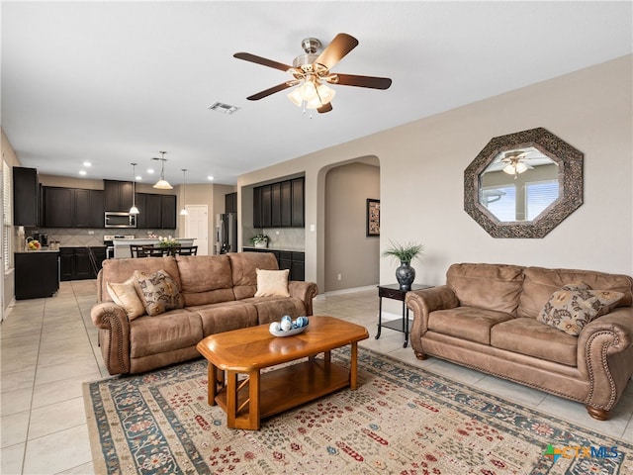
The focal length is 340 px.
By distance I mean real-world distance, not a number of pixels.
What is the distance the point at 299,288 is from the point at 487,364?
7.10 ft

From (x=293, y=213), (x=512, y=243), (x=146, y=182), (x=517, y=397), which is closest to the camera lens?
(x=517, y=397)

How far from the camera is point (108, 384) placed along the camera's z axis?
2.77 metres

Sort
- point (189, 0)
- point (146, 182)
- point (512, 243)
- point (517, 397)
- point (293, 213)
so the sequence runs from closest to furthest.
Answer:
point (189, 0)
point (517, 397)
point (512, 243)
point (293, 213)
point (146, 182)

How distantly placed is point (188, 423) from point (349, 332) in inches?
51.0

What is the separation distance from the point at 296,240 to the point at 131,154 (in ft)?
12.3

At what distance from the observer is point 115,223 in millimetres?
9688

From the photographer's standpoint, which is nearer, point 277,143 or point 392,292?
point 392,292

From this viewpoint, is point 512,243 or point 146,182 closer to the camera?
point 512,243

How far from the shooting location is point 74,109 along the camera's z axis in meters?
4.11

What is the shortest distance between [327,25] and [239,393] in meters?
2.74

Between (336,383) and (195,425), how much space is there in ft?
3.41

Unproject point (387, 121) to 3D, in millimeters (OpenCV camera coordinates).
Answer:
(948, -1557, 4520)

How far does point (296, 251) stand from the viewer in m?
6.92

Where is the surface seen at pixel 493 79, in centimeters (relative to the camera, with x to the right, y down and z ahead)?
(172, -154, 329)

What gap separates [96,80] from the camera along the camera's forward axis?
332cm

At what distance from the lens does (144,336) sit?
2926mm

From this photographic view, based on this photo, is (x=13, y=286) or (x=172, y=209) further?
(x=172, y=209)

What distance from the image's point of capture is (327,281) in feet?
22.0

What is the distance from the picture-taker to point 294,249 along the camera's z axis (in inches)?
300

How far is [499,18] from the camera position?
2363 millimetres

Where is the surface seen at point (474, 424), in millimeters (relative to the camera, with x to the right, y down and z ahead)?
(1038, 1226, 2219)

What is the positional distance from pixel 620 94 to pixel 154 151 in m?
6.62
